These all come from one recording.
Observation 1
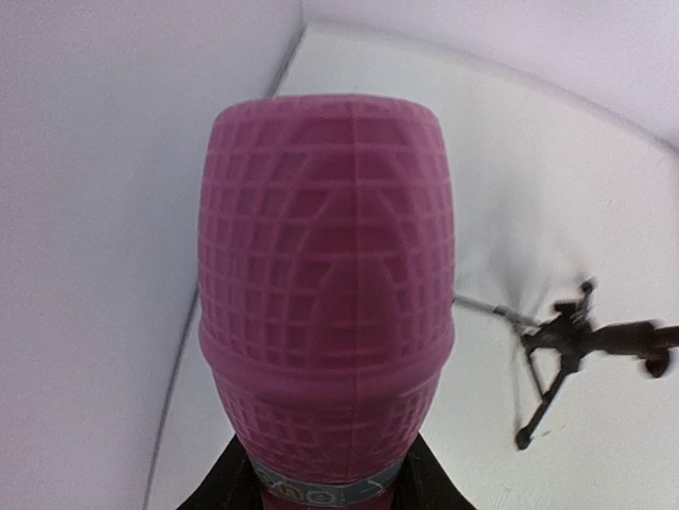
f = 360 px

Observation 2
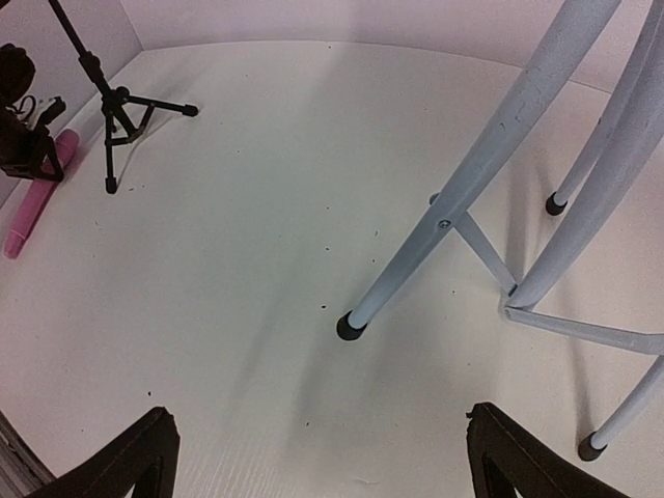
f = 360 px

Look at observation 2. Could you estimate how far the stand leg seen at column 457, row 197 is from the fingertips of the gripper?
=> 9.8cm
